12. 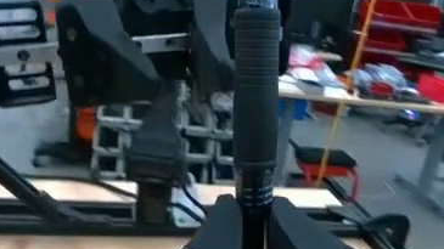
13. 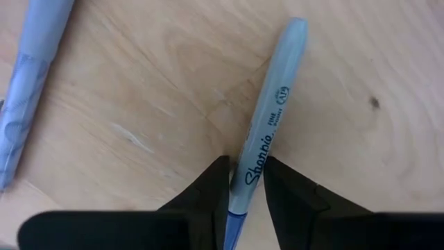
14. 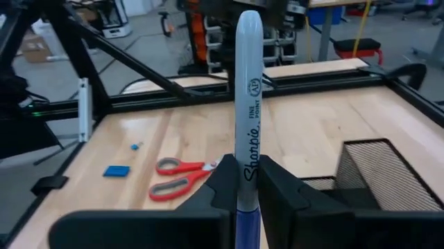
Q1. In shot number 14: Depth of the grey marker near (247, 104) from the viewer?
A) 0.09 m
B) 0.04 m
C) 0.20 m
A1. A) 0.09 m

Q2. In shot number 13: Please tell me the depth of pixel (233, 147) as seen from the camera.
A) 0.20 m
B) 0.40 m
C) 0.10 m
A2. C) 0.10 m

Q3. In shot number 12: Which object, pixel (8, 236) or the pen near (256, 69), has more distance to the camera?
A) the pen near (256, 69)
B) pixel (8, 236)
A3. B) pixel (8, 236)

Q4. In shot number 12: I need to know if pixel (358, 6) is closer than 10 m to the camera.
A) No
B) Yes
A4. B) Yes

